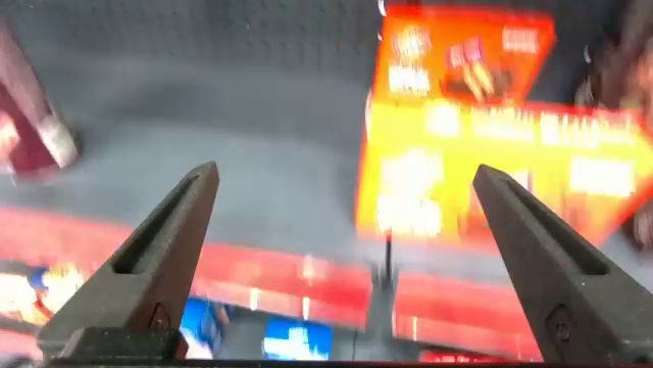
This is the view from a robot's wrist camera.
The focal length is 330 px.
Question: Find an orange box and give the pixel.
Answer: <490, 153>

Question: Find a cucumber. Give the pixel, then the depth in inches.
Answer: I don't see the cucumber anywhere in the frame.

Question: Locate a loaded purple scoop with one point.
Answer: I don't see any loaded purple scoop in this image.

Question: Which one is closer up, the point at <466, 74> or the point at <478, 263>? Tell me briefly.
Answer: Going with the point at <478, 263>.

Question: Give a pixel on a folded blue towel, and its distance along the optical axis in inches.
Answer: This image doesn't seem to have a folded blue towel in it.

